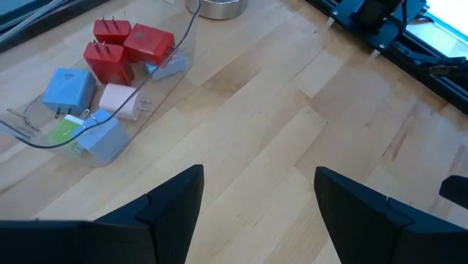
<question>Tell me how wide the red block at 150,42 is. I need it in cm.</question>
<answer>5.9 cm.</answer>
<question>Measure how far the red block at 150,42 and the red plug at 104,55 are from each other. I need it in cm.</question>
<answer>6.0 cm.</answer>
